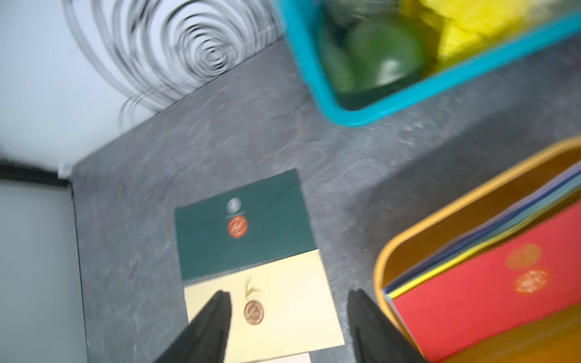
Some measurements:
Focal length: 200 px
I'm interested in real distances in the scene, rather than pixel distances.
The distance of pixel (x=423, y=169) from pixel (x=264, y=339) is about 11.5 inches.
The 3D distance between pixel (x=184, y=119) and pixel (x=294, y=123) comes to 8.0 inches.
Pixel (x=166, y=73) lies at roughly 13.2 inches from the camera.
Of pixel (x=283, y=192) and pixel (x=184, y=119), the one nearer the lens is pixel (x=283, y=192).
